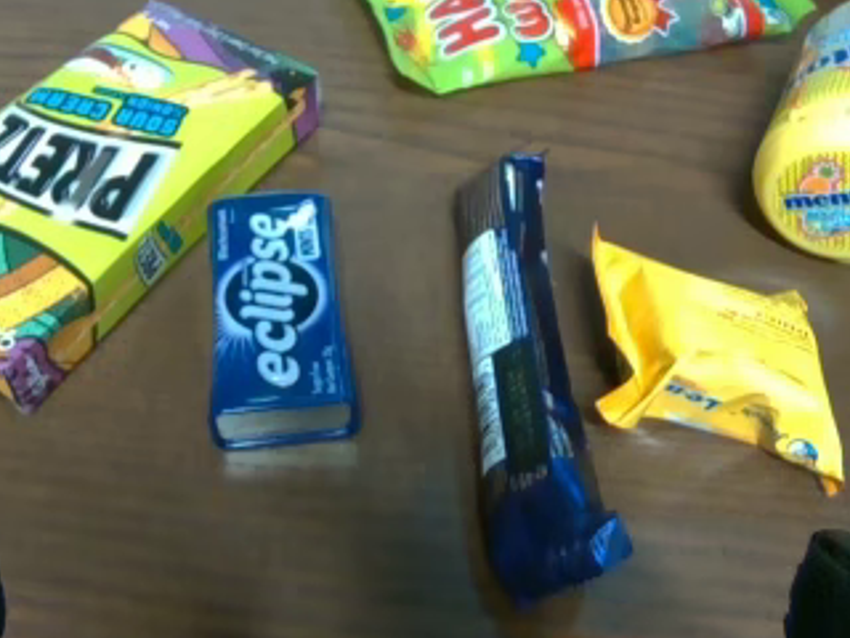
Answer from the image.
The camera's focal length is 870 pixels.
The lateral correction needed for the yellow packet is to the right.
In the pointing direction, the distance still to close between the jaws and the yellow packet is 12.1 centimetres.
